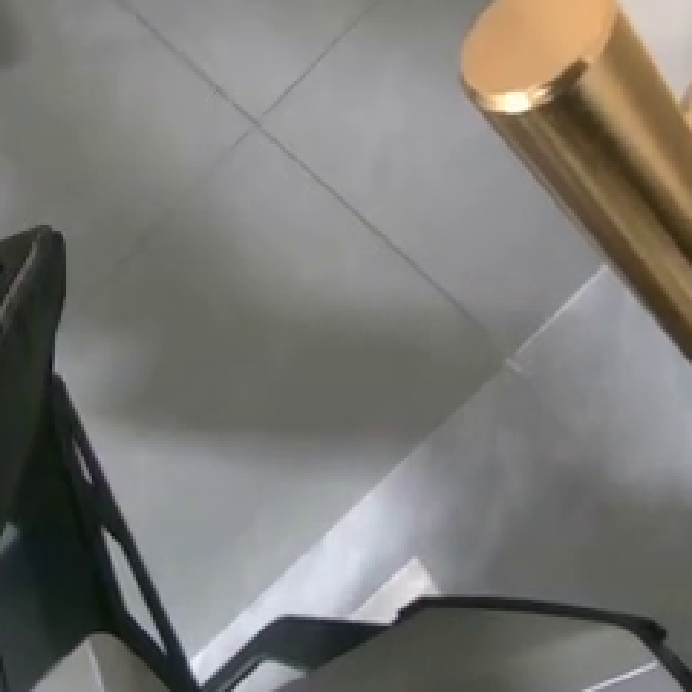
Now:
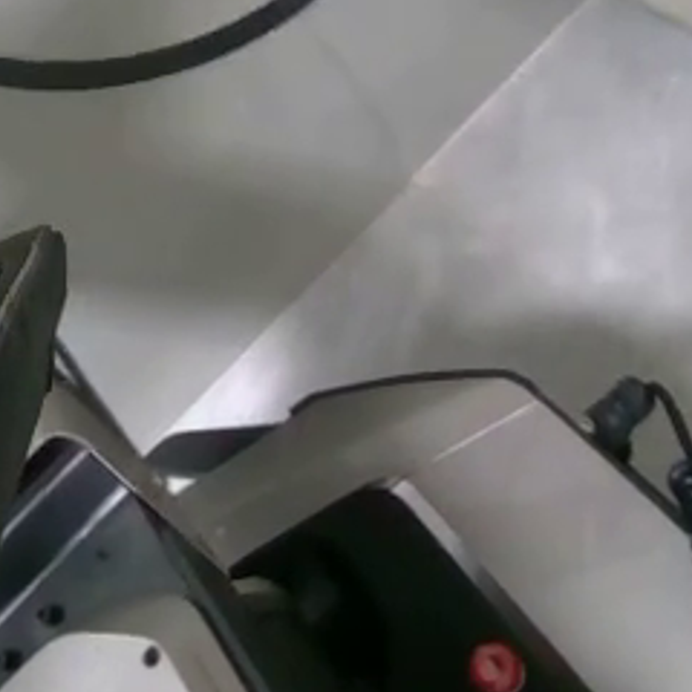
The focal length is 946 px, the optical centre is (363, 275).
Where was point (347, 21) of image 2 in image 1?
[427, 225]
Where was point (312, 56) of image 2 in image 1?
[391, 259]
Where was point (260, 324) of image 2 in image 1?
[356, 491]
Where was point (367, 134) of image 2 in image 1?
[456, 322]
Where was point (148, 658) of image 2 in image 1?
out of view
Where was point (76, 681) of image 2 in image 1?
out of view
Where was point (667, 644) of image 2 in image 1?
out of view
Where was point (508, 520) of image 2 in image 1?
out of view
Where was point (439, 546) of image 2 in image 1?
out of view
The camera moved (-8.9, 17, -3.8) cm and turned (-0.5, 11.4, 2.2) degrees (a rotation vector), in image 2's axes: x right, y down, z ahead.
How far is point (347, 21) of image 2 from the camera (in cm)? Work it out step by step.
In image 1: (427, 225)
Lens distortion: small
Without the rotation = (427, 225) rotated by (0.5, -11.4, -2.2) degrees = (236, 218)
Parallax in y = 218 - 21 = 197 px
Pixels from centre = 218 - 275 = -57 px
Depth = (focal length * move down - pixels from centre * move ahead) / parallax = (946 * 17 - (-57) * (-3.8)) / 197 = (16082 - 216.6) / 197 = 15865.4 / 197 = 80.5 cm
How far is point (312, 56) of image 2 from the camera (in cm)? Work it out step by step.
In image 1: (391, 259)
Lens distortion: small
Without the rotation = (391, 259) rotated by (0.5, -11.4, -2.2) degrees = (200, 253)
Parallax in y = 253 - 56 = 197 px
Pixels from centre = 253 - 275 = -22 px
Depth = (focal length * move down - pixels from centre * move ahead) / parallax = (946 * 17 - (-22) * (-3.8)) / 197 = (16082 - 83.6) / 197 = 15998.4 / 197 = 81.2 cm
